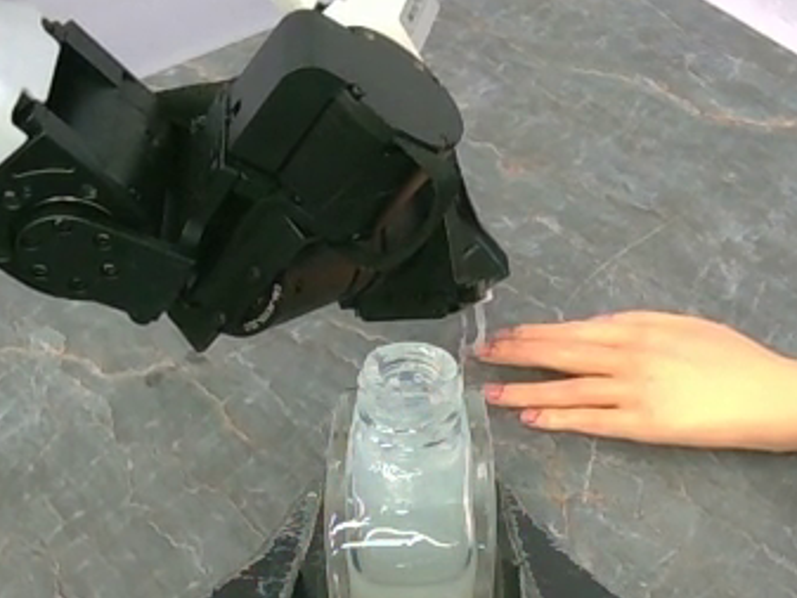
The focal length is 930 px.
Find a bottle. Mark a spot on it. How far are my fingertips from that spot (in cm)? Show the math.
Where the fingertips would meet: pixel (416, 507), depth: about 14.9 cm
Bottle: pixel (410, 511), depth: about 11.5 cm
Ahead = object depth - fingertip depth = 11.5 - 14.9 = -3.4 cm
Right of the fingertips: about 0.0 cm
Down from the fingertips: about -0.4 cm
Distance = sqrt(ahead^2 + right^2 + down^2) = sqrt((-3.4)^2 + 0.0^2 + (-0.4)^2) = 3.4 cm
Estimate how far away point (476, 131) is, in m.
0.66
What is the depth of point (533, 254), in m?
0.58
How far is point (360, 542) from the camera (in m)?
0.12
